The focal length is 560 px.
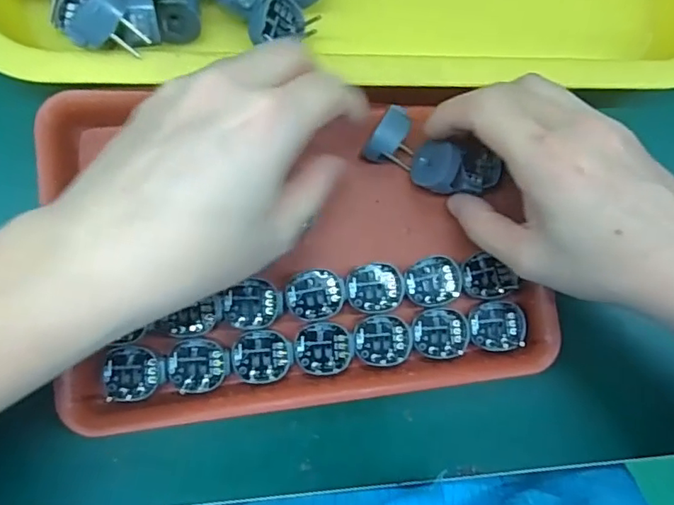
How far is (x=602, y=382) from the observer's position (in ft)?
0.981

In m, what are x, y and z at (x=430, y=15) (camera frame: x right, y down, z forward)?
(0.051, -0.131, 0.306)

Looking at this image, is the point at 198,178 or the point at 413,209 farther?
the point at 413,209

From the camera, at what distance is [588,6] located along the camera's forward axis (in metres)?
0.304

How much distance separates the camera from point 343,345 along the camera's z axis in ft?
0.896

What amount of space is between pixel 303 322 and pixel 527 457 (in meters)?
0.137

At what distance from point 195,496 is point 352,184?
0.568 ft

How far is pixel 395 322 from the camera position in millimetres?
278

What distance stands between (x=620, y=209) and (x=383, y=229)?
4.52 inches

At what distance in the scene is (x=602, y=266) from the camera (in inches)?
8.76

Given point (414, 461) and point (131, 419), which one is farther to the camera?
point (414, 461)

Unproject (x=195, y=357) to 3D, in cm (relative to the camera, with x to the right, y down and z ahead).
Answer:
(-6.7, 5.0, 26.4)

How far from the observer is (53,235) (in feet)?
0.560

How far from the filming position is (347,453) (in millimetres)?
277

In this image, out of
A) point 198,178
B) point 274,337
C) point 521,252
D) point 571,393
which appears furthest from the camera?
point 571,393

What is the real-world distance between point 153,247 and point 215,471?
0.134m

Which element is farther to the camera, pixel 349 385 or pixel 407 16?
pixel 407 16

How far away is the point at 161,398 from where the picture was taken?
0.259 m

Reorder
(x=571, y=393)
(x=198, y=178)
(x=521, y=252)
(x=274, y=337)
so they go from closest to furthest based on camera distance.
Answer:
(x=198, y=178), (x=521, y=252), (x=274, y=337), (x=571, y=393)

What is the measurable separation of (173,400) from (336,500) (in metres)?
0.094

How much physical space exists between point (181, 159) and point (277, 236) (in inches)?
1.76

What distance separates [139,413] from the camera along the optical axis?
0.836 feet

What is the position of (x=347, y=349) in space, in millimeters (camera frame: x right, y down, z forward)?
(5, 48, 273)
